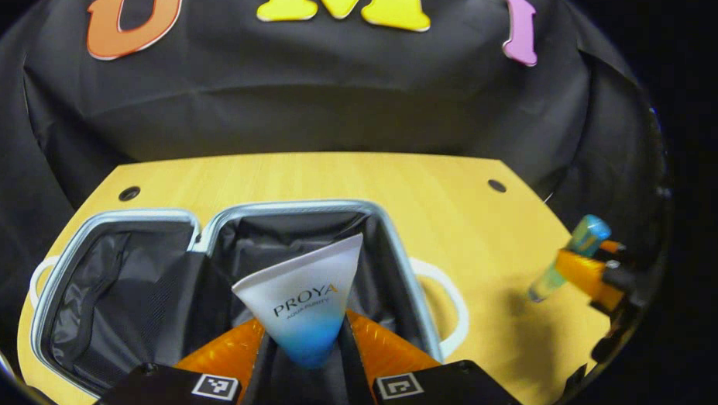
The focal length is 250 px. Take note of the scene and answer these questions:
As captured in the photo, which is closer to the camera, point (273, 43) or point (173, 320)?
point (173, 320)

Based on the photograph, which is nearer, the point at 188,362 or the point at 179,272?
the point at 188,362

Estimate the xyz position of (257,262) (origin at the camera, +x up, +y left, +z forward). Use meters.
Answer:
(-0.085, 0.123, 0.279)

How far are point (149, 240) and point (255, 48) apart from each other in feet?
1.347

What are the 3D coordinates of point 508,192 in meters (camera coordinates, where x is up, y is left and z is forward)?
(0.032, -0.369, 0.529)

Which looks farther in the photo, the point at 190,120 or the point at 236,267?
the point at 190,120

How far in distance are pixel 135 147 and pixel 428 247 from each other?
67.1 centimetres

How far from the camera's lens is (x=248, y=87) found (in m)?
0.399

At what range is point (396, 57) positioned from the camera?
1.347 feet

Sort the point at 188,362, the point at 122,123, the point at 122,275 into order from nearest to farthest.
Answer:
the point at 188,362
the point at 122,275
the point at 122,123

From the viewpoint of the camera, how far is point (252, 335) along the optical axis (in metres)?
0.102

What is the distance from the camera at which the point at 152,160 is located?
43.9 centimetres

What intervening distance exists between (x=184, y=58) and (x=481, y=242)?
2.180ft

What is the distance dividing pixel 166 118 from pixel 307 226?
1.396ft

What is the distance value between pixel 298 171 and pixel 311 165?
0.121 ft

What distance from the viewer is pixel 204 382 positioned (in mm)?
50

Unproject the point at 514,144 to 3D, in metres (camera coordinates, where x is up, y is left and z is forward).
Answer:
(0.195, -0.474, 0.620)

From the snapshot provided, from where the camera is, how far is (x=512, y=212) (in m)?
0.461

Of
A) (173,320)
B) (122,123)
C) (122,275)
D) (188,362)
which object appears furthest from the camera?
(122,123)

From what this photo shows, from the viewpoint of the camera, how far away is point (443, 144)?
585mm

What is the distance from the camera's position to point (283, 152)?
1.716ft

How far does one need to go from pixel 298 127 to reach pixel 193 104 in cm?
23.4

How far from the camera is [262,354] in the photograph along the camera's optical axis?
85 millimetres
